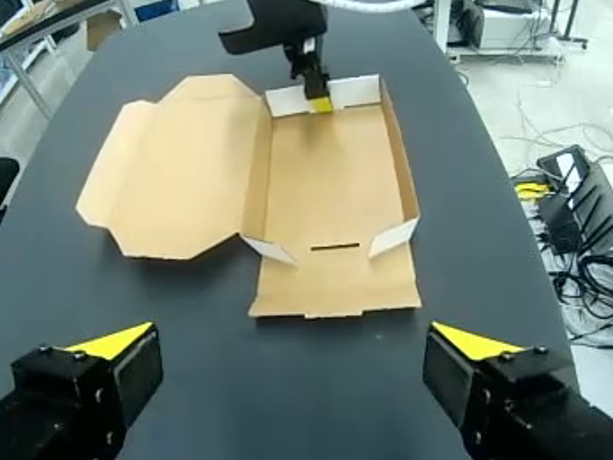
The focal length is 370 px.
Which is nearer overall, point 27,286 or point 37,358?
point 37,358

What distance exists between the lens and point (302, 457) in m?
0.255

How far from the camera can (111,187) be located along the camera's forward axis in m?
0.330

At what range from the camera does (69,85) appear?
205.4 centimetres

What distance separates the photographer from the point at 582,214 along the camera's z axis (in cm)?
96.2

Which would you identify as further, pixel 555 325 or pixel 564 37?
pixel 564 37

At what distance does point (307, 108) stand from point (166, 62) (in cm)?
32.9

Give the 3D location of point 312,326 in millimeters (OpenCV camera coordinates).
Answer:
(6, 84, 313)

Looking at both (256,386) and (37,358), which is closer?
(37,358)

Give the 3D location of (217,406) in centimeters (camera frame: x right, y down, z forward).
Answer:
(-7.4, 15.2, 28.4)

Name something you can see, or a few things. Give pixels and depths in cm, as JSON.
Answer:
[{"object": "box", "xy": [330, 182], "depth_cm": 39.0}]

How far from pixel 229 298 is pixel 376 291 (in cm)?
13.3

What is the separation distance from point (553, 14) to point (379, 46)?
1.741 meters

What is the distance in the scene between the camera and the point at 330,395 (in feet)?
0.917

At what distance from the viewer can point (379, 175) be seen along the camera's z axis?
386mm

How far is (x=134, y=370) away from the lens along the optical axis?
0.089 meters

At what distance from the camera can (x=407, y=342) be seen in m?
0.293

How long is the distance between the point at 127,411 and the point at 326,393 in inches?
8.82
